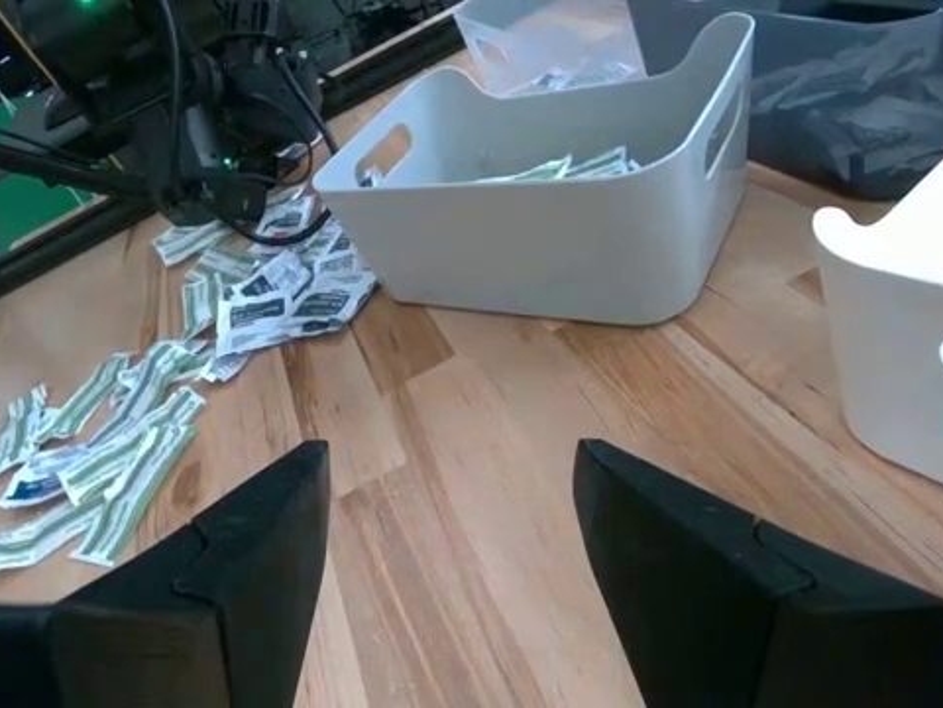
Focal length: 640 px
Question: If I flick the green-and-white strip packet @ x=16, y=445 sideways toward whichever left-or-right border of the image is farthest, does it go left or right?
Answer: Right

Question: Of the two upright gridlines in a rule-of-thirds overlay, which one, left or right, is closer to the grey bin @ x=885, y=75?
Answer: Right

Question: If a spotlight crossed the photo starting at the left edge, would it light the green-and-white strip packet @ x=16, y=445 before or after lighting the centre?
Answer: Before

